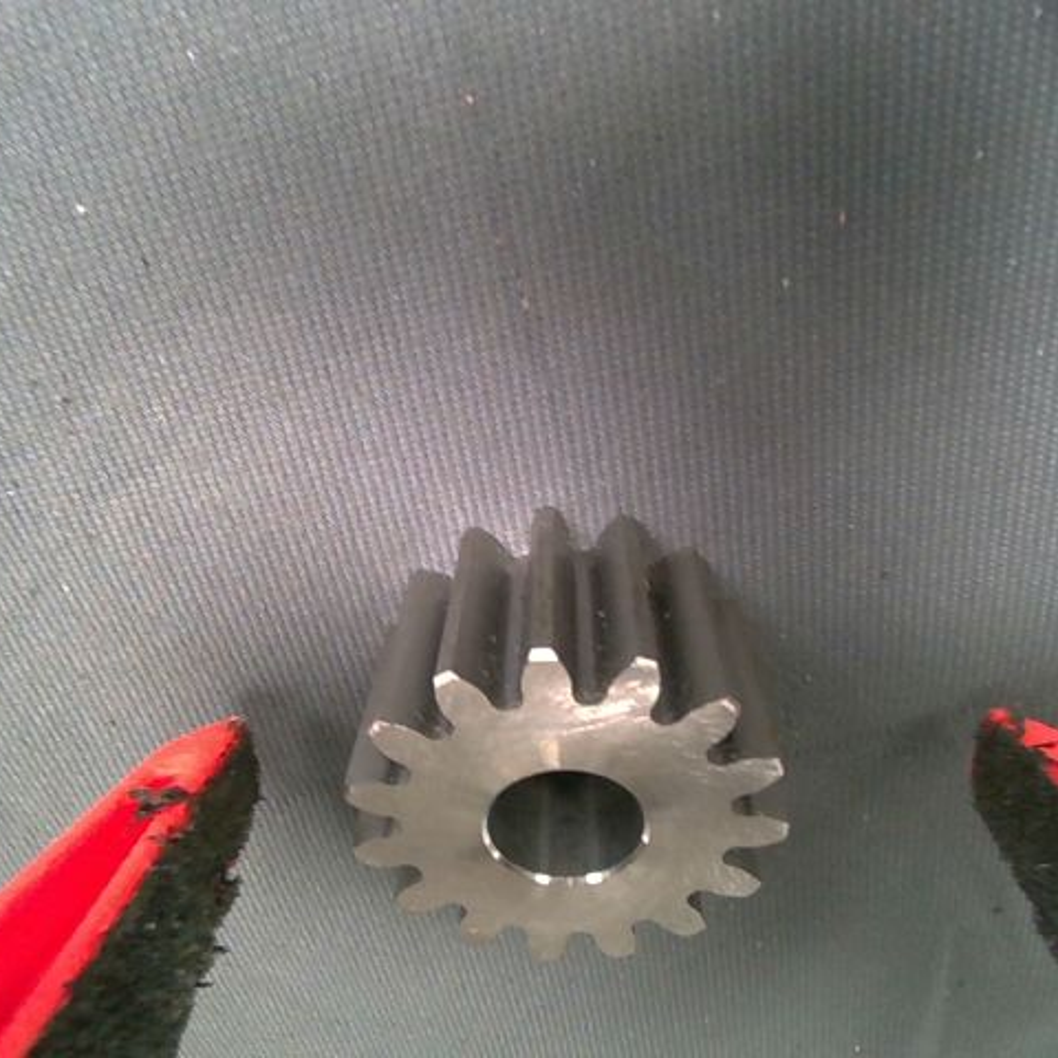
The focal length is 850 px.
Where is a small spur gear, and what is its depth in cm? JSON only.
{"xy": [567, 759], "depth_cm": 7.8}
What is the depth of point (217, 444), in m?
0.090
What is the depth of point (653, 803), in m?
0.081
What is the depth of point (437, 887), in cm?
8.6
